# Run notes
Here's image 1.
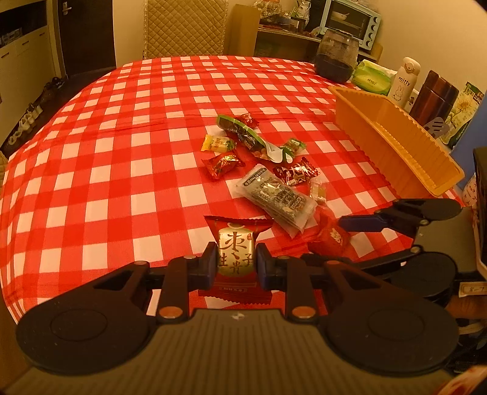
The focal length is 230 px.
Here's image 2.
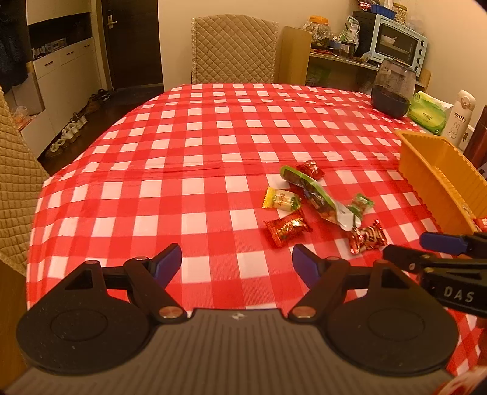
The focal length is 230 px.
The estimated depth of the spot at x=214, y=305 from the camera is 0.182 m.
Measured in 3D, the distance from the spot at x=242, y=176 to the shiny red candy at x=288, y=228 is 0.104 m.
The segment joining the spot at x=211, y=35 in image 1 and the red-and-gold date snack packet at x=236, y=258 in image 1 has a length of 1.213 m.
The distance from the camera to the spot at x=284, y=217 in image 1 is 0.223 m.
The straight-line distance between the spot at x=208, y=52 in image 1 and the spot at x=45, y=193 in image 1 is 1.120 m.
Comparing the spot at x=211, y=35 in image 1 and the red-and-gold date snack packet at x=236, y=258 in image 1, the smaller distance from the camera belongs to the red-and-gold date snack packet at x=236, y=258 in image 1.
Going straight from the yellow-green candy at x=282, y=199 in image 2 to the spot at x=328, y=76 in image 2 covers 1.386 m.
